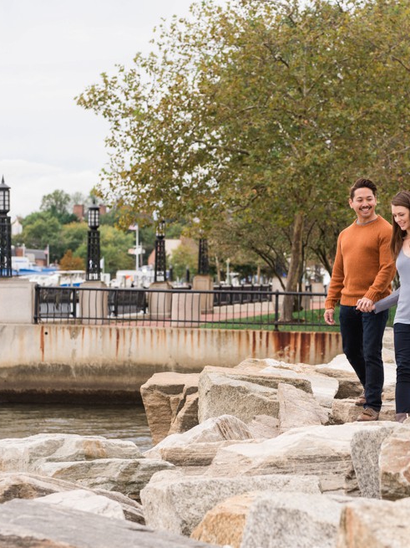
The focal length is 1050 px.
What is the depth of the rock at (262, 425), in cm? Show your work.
Edge pixels: (247, 427), (279, 427)
Actual size ≈ 30.7 cm
Size in the image = 279 - 247 = 32 px
Distance from the camera = focal length * actual size / size in the image = 1050 * 30.7 / 32 = 1007.3 cm
